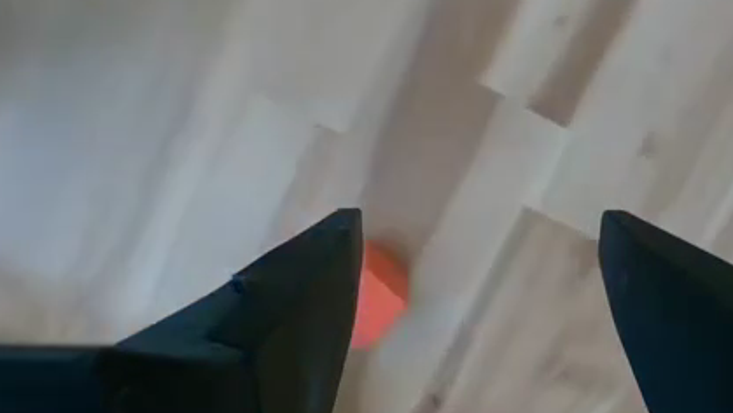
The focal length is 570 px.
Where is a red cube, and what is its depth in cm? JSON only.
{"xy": [380, 293], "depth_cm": 23.6}
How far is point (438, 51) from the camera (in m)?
0.248
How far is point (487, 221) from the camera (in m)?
0.262
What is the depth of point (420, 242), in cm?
26.3
